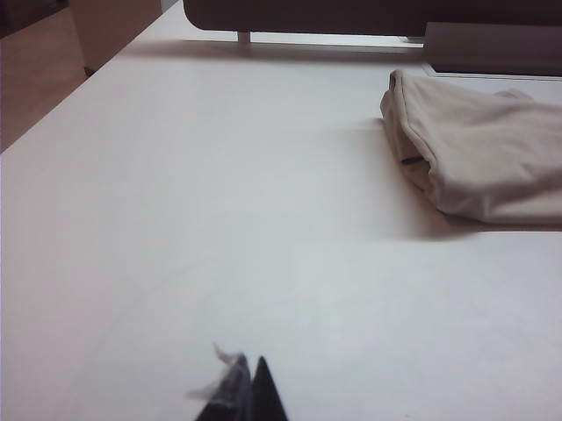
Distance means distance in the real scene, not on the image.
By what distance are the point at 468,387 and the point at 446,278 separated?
3.18 inches

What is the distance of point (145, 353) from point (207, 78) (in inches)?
18.06

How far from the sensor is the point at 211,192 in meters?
0.361

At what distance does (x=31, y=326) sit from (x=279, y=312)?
15.2 centimetres

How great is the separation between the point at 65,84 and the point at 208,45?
173.4 centimetres

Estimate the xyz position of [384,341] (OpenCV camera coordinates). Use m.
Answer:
(0.058, 0.078, 0.241)

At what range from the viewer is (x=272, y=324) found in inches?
9.82

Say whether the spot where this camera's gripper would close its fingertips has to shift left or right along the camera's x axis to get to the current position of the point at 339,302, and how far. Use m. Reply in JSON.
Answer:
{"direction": "right", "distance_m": 0.043}

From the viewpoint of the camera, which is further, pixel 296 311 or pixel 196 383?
pixel 296 311

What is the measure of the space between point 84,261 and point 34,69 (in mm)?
2502

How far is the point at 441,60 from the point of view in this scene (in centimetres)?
67.2

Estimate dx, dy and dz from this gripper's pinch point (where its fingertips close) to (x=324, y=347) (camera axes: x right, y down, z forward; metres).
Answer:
(0.031, 0.043, 0.142)

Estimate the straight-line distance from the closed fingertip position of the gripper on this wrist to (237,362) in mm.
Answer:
143

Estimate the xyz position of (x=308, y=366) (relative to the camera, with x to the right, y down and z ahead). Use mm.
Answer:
(11, 88, 227)

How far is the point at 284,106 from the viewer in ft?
1.693

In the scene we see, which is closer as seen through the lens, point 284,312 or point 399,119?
point 284,312

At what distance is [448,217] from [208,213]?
0.663 ft

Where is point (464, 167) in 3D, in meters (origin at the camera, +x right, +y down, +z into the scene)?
(0.149, -0.037, 0.338)

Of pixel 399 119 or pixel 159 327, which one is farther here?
pixel 399 119

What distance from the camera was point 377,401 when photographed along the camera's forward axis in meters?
0.212

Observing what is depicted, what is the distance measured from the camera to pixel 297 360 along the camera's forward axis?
9.04 inches

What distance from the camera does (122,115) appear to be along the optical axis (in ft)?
1.598

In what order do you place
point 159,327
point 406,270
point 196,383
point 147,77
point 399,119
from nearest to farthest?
point 196,383 < point 159,327 < point 406,270 < point 399,119 < point 147,77

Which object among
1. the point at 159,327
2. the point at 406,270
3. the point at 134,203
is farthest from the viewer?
the point at 134,203

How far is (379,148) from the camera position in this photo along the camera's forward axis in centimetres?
43.0

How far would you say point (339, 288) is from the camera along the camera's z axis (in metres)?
0.274

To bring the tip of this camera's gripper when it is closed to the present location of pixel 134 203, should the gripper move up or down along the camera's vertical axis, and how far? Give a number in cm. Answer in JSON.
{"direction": "up", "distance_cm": 4.5}
